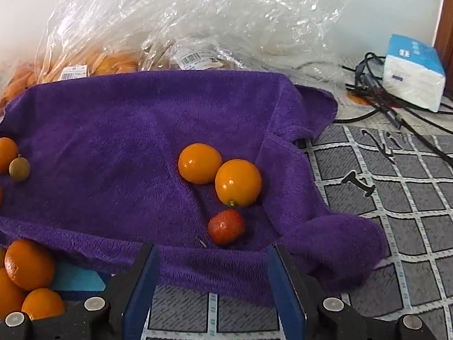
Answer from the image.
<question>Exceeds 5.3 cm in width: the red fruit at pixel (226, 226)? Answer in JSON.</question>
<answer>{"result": false}</answer>
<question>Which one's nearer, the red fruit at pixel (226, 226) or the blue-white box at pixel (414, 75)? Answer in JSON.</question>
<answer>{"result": "red fruit"}</answer>
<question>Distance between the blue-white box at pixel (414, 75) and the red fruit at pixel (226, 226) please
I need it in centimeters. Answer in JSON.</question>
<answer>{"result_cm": 31.0}</answer>
